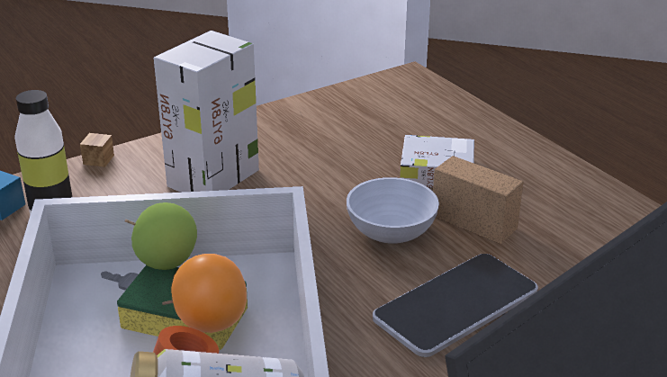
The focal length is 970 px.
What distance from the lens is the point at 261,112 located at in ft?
4.13

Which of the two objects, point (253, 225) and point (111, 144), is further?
point (111, 144)

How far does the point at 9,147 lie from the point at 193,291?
2120mm

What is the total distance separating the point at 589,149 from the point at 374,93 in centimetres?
158.9

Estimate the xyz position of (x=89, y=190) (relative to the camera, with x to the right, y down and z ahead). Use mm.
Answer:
(-275, 2, 1095)

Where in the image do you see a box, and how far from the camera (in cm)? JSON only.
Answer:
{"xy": [431, 156], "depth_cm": 110.6}

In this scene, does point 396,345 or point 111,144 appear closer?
point 396,345

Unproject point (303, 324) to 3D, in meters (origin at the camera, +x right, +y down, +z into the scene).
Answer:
(-0.027, 0.121, 0.864)

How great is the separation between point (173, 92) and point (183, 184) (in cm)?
11.3

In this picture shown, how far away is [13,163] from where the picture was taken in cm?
267.1

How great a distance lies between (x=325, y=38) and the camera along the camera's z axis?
2.25m

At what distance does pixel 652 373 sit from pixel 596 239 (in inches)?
11.72

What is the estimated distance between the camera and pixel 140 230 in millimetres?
880

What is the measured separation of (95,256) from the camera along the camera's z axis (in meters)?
0.97

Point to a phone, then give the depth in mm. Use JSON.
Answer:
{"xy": [454, 304], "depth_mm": 911}

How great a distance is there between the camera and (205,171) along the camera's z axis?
105.0cm

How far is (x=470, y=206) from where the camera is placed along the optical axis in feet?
3.32

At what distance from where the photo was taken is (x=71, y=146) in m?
2.75

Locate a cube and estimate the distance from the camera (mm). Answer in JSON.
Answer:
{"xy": [97, 149], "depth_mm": 1128}

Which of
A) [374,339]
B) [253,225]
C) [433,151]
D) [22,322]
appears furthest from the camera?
[433,151]
